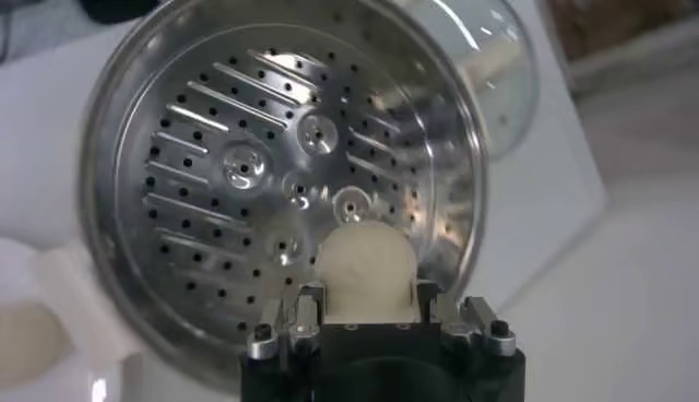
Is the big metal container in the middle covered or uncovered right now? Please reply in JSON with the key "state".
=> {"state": "uncovered"}
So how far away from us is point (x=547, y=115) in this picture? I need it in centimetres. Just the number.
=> 63.1
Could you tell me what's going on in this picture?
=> A black gripper holds a pale, rounded bun-like object over a shiny metal steamer with a perforated bottom, with a clear glass lid lying nearby on a white surface.
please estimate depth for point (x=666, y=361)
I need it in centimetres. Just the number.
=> 38.9
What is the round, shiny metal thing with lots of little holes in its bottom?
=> A steamer basket
